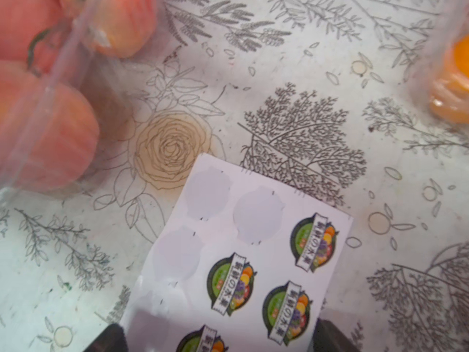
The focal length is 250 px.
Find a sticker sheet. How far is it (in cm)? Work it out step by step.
Pixel: (220, 321)
Opposite edges: (140, 276), (307, 348)
Span in the image = √((307 - 140)² + (348 - 276)²) = 182 px
Physical span ≈ 7.5 cm
Distance = focal length × physical span / span in the image = 250 × 7.5 / 182 = 10.3 cm
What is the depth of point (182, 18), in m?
0.137
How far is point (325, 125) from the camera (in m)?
0.118
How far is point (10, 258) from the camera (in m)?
0.115
